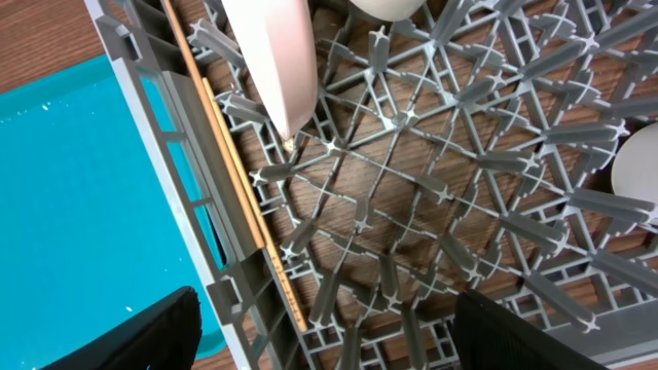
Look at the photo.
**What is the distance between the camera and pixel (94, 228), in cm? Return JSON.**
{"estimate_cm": 34.4}

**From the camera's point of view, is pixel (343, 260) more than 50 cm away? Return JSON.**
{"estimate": false}

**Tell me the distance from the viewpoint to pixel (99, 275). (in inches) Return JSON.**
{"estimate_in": 13.6}

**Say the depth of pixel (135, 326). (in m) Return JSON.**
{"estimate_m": 0.070}

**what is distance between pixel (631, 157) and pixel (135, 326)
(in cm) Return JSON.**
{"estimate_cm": 32.5}

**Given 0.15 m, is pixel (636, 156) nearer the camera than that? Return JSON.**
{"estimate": false}

